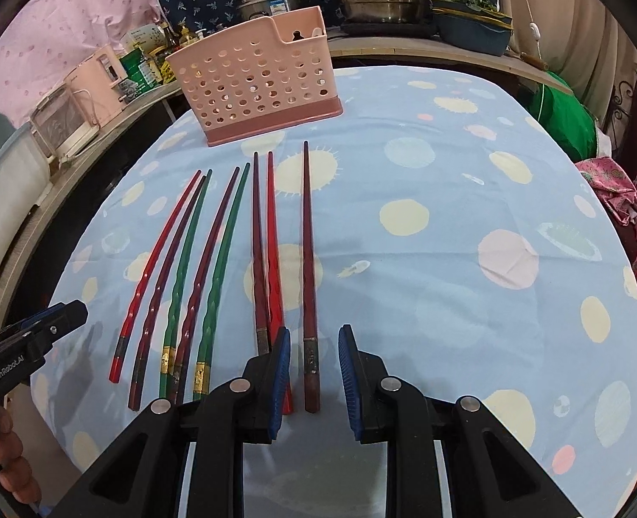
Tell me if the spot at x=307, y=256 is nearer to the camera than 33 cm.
Yes.

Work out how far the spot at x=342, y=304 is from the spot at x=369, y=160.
Best guess: 136 mm.

